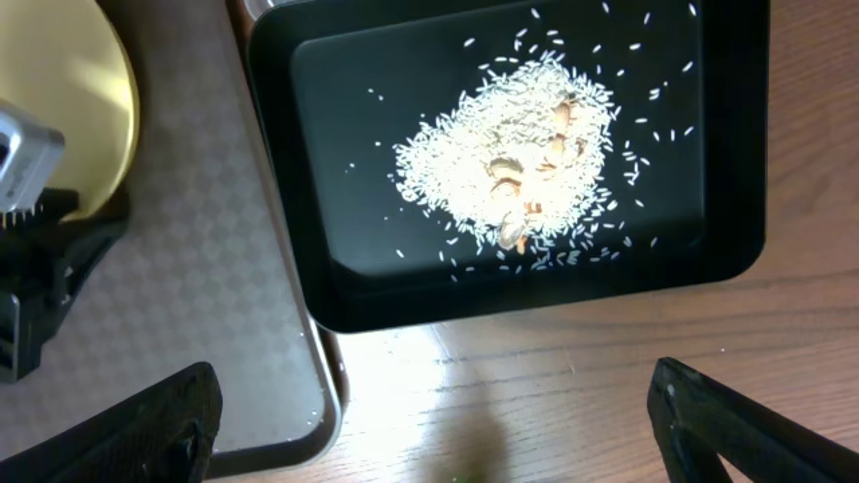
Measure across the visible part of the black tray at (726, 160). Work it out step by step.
Real size ≈ 28.5 cm
Edges: (270, 167), (765, 167)
Size in the image = 765 - 270 = 495 px
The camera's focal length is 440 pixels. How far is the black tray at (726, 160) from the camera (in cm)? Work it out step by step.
Depth = focal length · real size / size in the image = 440 · 28.5 / 495 = 25.3 cm
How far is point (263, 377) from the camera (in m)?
0.319
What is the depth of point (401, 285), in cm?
30.1
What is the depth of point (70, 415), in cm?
32.9
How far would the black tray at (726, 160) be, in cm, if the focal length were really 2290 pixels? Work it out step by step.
Depth = focal length · real size / size in the image = 2290 · 28.5 / 495 = 131.8 cm
